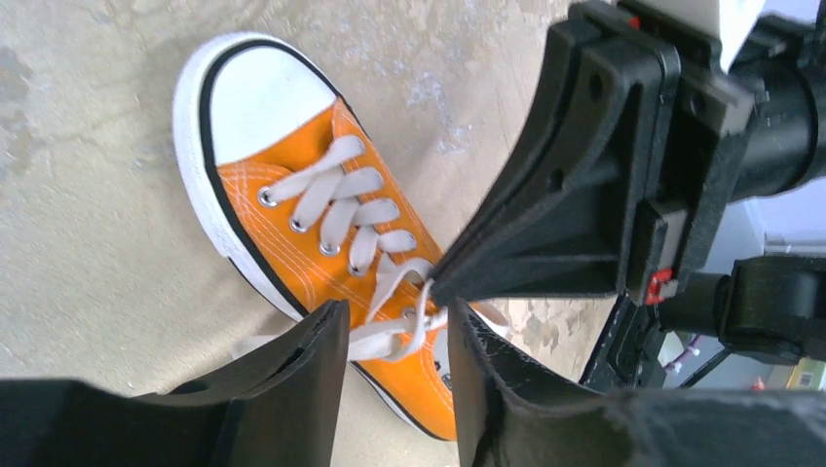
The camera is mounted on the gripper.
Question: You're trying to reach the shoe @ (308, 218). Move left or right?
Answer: left

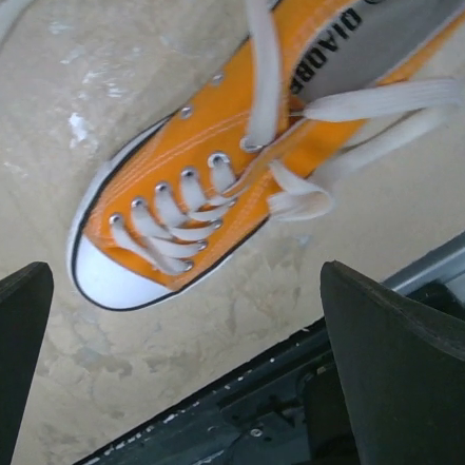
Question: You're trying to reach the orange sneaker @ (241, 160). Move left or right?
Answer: right

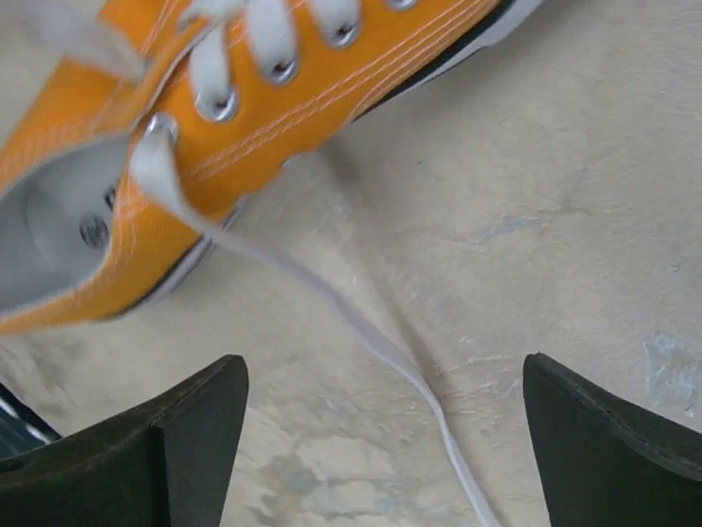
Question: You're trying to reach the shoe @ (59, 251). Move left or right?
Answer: left

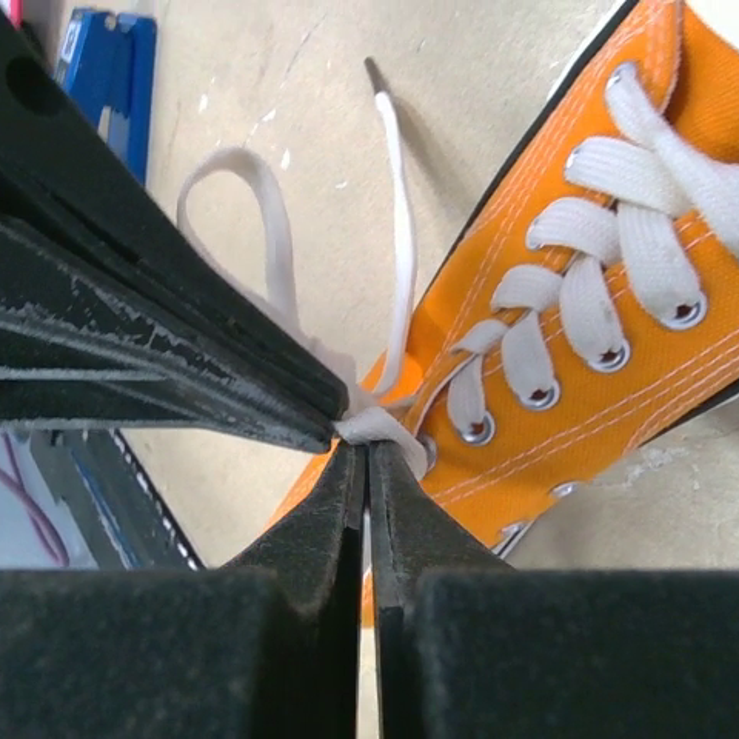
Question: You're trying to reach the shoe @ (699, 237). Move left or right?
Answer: right

